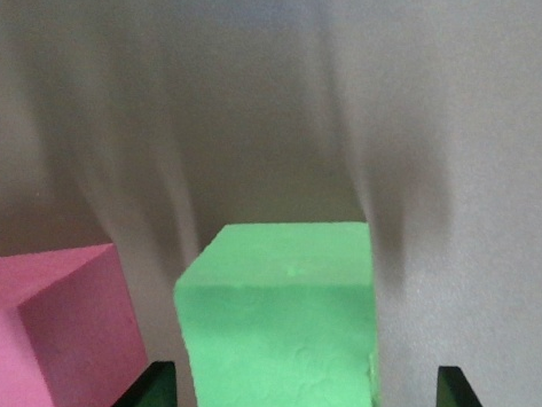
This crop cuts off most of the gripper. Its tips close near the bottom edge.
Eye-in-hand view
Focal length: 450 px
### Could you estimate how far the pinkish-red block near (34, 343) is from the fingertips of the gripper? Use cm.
around 9.1 cm

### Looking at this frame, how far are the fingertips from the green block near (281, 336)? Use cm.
around 4.6 cm

